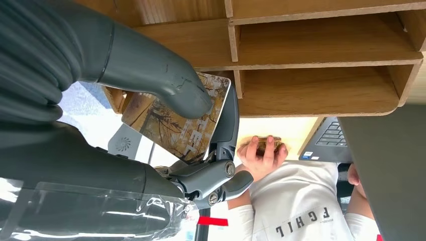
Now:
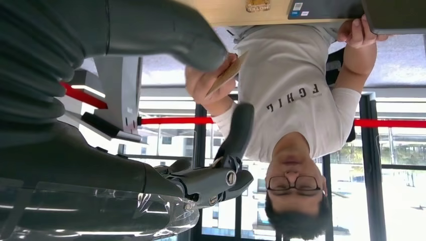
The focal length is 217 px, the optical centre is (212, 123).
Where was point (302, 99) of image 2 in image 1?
[313, 223]
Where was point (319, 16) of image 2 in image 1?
[329, 160]
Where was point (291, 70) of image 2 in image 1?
[301, 192]
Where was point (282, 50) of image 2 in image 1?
[291, 171]
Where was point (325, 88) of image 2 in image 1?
[337, 212]
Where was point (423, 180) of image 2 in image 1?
out of view
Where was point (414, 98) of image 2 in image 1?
out of view
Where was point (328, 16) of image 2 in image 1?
[336, 161]
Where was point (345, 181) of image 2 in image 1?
out of view
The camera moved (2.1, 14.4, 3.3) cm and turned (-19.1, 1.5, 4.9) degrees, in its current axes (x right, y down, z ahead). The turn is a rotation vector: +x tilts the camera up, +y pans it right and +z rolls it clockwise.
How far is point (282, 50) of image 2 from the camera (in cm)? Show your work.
In image 1: (291, 171)
Lens distortion: small
With the camera's turn undone = (291, 171) rotated by (19.1, -1.5, -4.9) degrees = (284, 91)
Parallax in y = 91 - 50 = 41 px
Pixels from centre = 91 - 123 = -32 px
Depth = (focal length * move down - pixels from centre * move ahead) / parallax = (217 * 14.4 - (-32) * 3.3) / 41 = (3124.8 - (-105.6)) / 41 = 3230.4 / 41 = 78.8 cm
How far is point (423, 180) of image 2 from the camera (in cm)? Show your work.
In image 1: out of view, so can't triangulate
Depth by eye ≈ 295.3 cm
